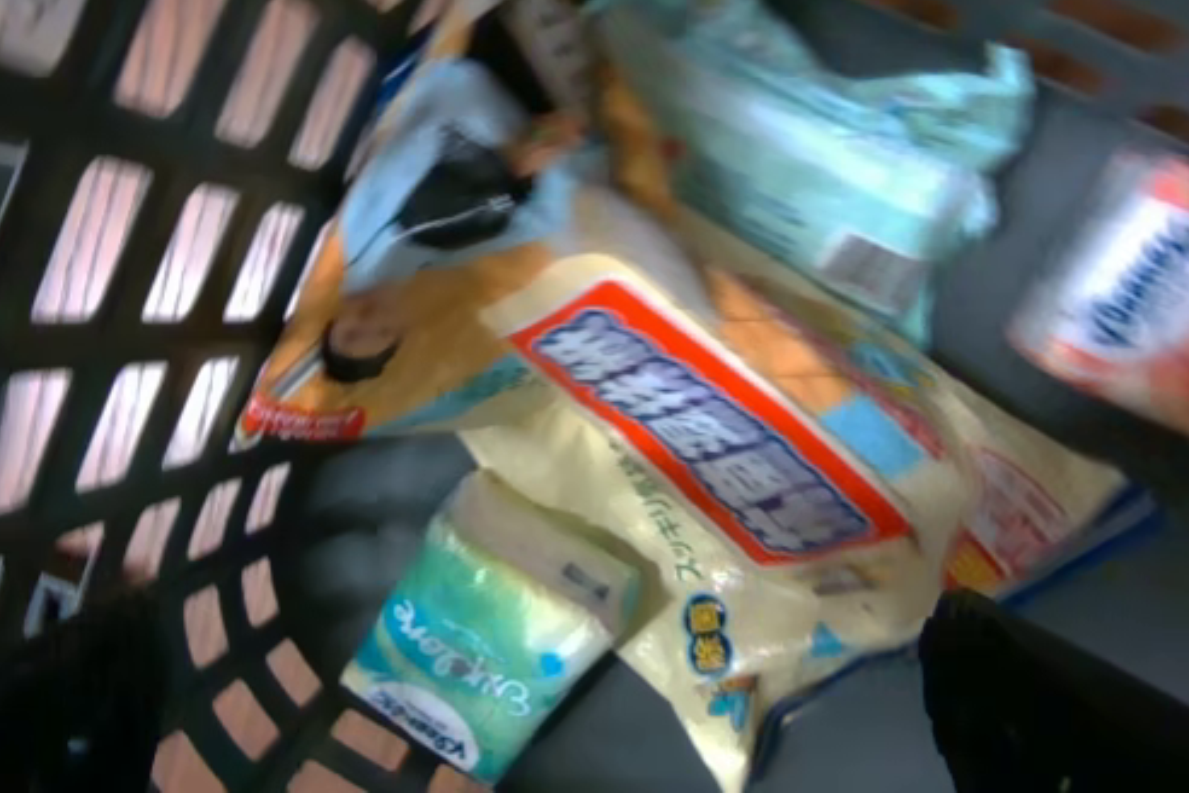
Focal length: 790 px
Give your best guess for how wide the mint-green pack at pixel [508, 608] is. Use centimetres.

5.0 centimetres

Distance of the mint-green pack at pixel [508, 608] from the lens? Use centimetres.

19.5 centimetres

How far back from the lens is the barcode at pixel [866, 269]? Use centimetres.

19.1 centimetres

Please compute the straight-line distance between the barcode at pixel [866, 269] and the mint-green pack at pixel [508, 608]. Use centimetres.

12.1 centimetres

